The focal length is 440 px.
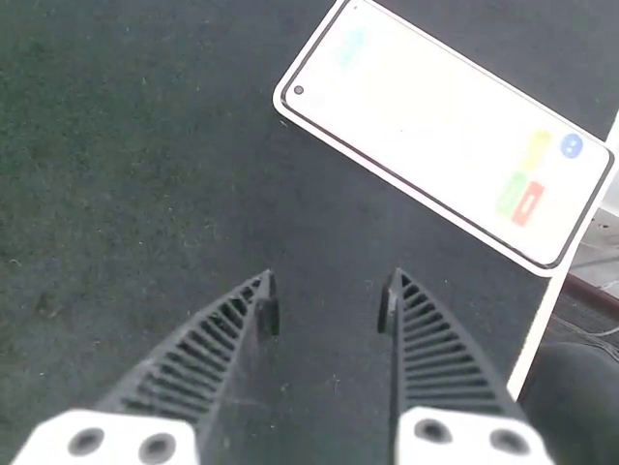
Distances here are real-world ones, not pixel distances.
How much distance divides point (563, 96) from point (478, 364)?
188 mm

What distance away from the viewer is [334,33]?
222 millimetres

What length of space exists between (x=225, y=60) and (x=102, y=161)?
0.078 m

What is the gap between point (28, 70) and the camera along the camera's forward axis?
8.46 inches

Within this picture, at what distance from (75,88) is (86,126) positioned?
0.79 inches

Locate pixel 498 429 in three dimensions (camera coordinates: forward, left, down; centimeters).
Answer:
(7.6, -3.3, 3.5)

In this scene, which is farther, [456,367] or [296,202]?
[296,202]

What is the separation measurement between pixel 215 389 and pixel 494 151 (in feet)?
0.602

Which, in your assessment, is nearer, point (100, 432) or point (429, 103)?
point (100, 432)

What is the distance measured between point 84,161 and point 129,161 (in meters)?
0.021

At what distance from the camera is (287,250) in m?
0.209

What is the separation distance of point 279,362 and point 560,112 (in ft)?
0.613

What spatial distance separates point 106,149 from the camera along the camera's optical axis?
0.211 meters

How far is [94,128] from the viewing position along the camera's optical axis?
0.697 ft

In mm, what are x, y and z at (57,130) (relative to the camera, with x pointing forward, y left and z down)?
(212, 118, -46)

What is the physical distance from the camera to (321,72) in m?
0.219

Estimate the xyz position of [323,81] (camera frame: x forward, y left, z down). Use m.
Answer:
(0.218, -0.010, -0.072)

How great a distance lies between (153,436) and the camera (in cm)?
7.5

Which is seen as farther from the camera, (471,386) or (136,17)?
(136,17)

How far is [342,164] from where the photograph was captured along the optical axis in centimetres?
21.5

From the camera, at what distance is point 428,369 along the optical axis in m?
0.094
